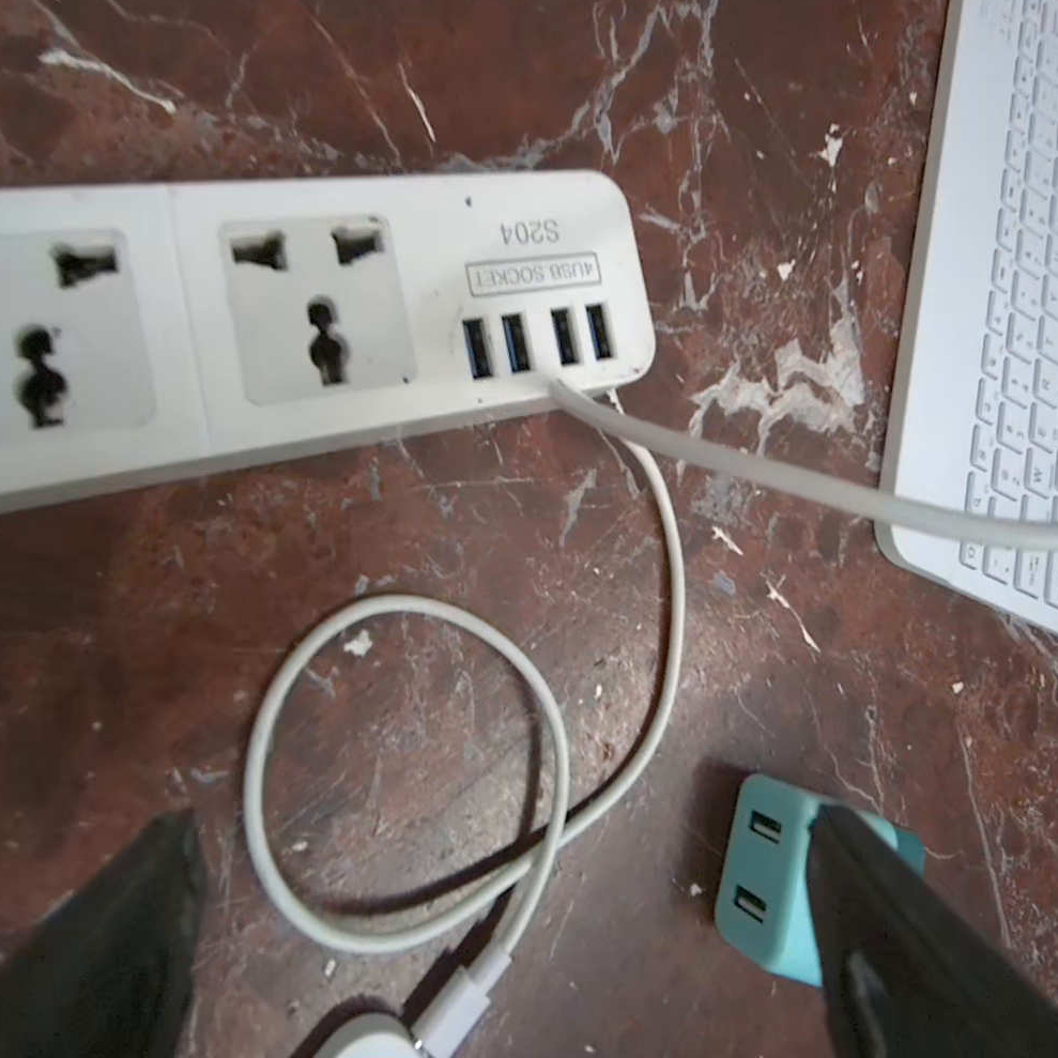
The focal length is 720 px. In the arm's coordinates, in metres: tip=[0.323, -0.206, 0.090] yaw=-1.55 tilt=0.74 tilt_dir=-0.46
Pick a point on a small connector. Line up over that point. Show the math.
Small connector: at (457, 1005)
Going straight down, the gripper lands at: (370, 730)
Error right in the image ~ 0.020 m
Error up in the image ~ -0.055 m
Image right, in the arm's axes = (cos(yaw), sin(yaw)) = (cos(-1.55), sin(-1.55)) = (0.021, -1.000)
Image up, in the arm's axes = (-sin(yaw), cos(yaw)) = (1.000, 0.021)
Move = error right * image right + error up * image up = 0.020 * (0.021, -1.000) + (-0.055) * (1.000, 0.021) = (-0.055, -0.021) m
New position = tip + move = (0.323, -0.206) + (-0.055, -0.021) = (0.268, -0.227) m
Length of the move = sqrt((-0.055)**2 + (-0.021)**2) = 0.059 m
Lined up already (within 0.02 m)? 0.059 >= 0.02, so no
